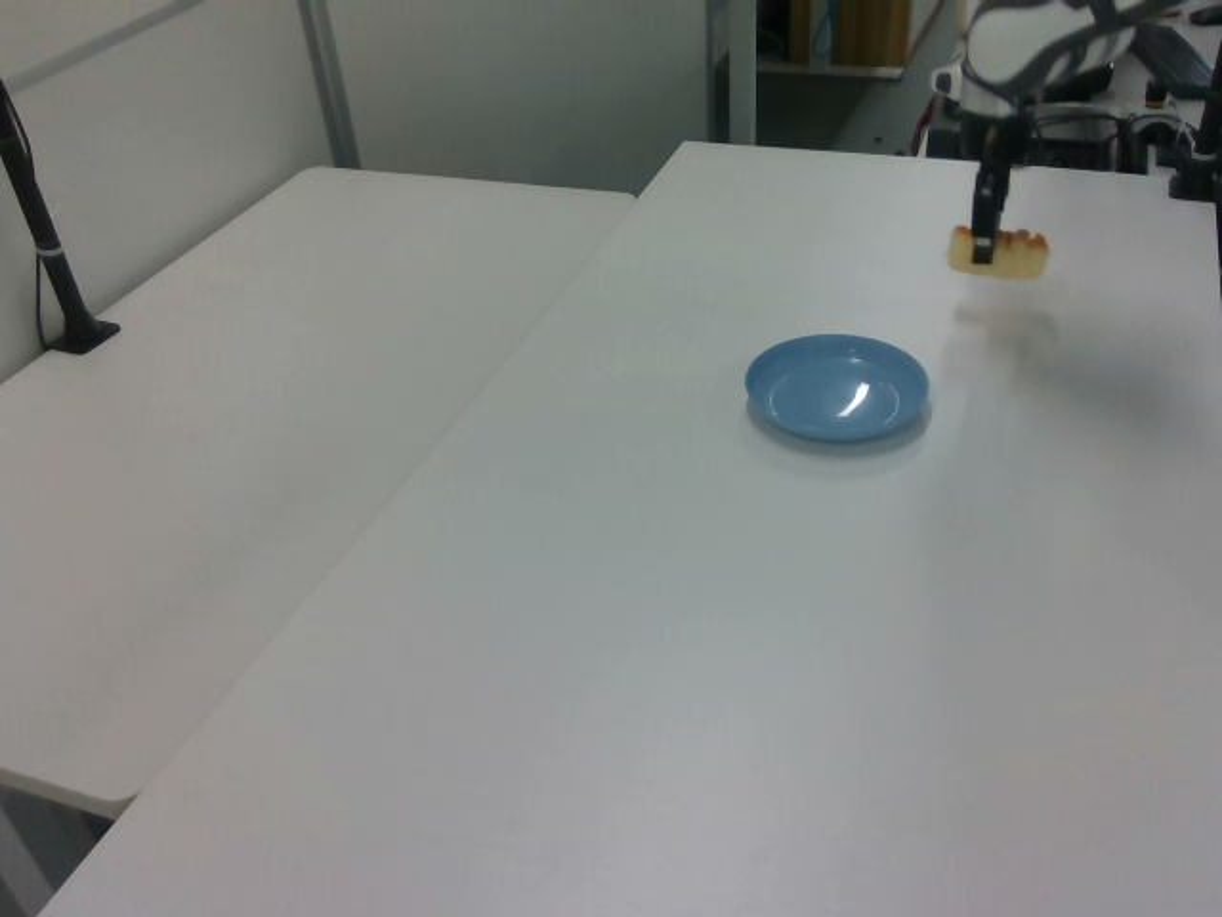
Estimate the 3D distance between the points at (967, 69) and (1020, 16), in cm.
17.0
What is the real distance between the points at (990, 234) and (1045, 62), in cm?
25.4
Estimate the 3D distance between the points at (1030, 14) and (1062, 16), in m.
0.033
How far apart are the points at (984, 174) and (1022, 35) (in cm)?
22.8
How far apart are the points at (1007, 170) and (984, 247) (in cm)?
8.9
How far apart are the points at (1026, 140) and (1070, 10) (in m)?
0.243
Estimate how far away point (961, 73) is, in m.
1.265
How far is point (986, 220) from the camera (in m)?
1.295
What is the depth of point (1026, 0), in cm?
107.5
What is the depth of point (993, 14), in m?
1.099
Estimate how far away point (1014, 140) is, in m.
1.267
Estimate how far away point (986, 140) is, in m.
1.272
